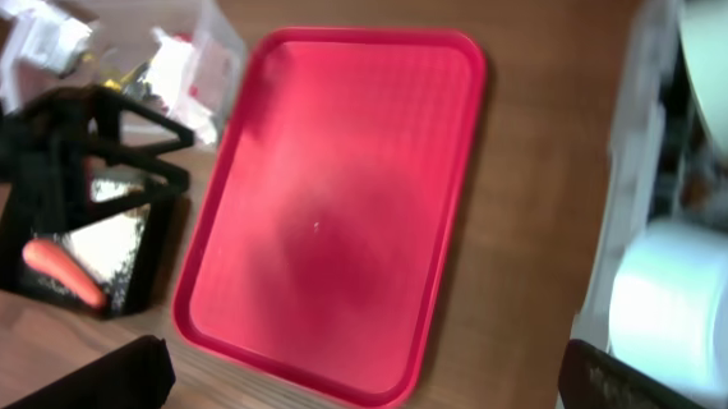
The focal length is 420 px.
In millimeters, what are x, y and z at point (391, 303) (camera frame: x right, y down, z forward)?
(28, 100, 421)

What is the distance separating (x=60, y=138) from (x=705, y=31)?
1.359 ft

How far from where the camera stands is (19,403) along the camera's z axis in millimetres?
62

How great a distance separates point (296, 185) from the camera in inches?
19.25

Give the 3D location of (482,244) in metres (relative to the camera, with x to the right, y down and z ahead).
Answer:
(0.117, 0.040, 0.411)

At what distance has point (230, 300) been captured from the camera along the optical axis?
0.479 metres

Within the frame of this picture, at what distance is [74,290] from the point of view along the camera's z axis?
1.730ft

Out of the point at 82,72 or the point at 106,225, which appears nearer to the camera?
the point at 106,225

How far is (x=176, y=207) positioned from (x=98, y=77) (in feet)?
0.951

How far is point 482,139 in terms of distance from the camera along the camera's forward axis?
1.434 ft

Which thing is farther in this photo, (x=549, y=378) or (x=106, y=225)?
(x=106, y=225)

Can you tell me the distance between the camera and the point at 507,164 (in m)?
0.423

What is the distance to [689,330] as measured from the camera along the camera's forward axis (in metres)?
0.238

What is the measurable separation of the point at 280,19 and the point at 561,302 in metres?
0.487

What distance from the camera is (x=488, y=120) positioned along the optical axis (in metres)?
0.440

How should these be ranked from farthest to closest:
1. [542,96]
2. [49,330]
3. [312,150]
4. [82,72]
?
[82,72], [49,330], [312,150], [542,96]

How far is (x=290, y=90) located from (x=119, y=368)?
19.10 inches

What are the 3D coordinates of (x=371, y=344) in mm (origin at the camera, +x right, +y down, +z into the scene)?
(7, 141, 417)

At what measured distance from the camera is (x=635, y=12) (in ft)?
1.381

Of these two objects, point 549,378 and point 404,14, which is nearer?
point 549,378

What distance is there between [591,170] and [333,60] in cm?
31.8

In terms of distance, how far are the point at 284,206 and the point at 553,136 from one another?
0.301 meters

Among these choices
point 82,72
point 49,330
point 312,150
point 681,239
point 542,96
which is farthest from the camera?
point 82,72
